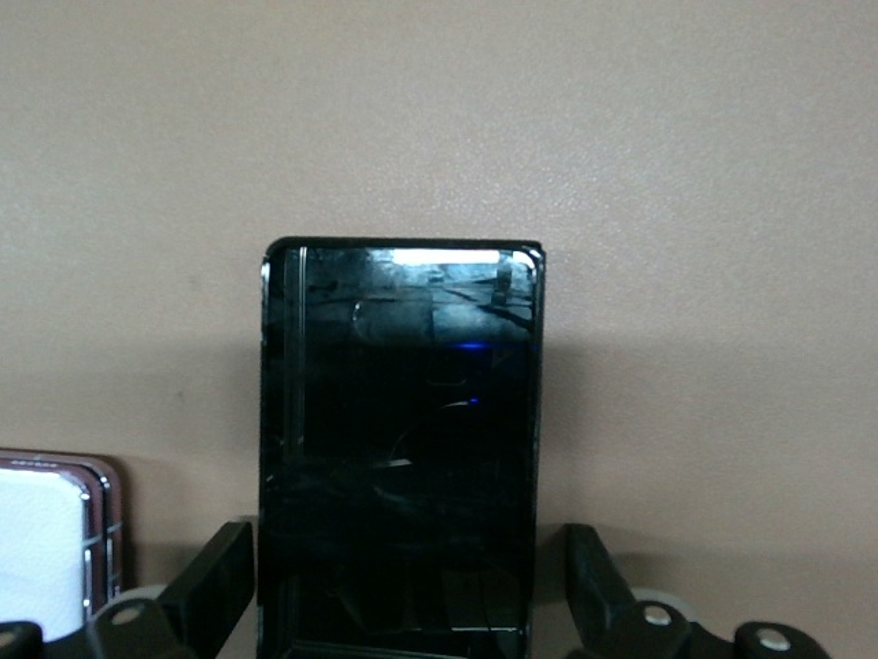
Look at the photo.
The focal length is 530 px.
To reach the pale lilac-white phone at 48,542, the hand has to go left.
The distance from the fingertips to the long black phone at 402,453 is 0.051 meters.
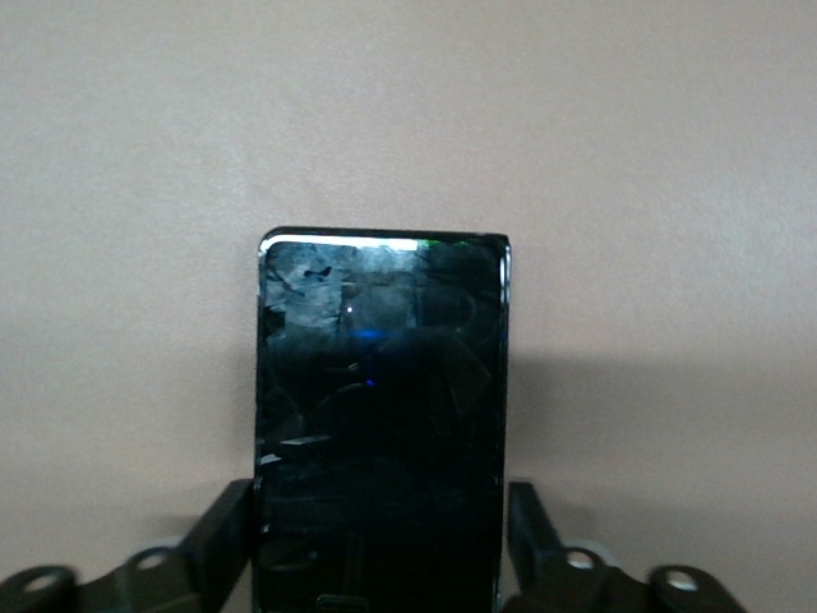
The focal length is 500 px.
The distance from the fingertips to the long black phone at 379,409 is 0.052 meters.
